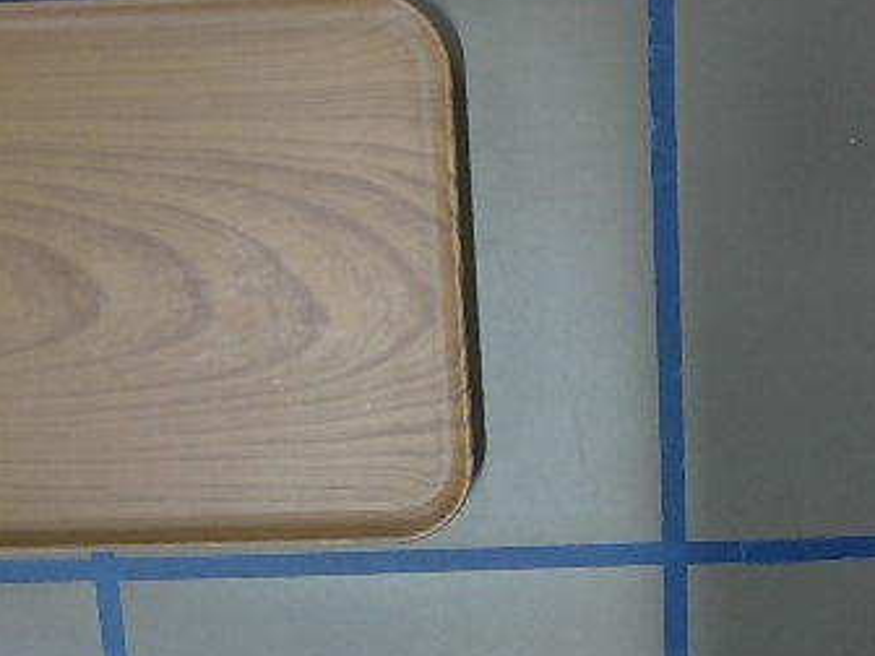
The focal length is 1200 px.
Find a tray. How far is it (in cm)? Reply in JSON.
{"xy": [102, 272], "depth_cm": 49.0}
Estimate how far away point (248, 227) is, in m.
0.485
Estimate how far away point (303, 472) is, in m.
0.503
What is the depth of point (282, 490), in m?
0.504
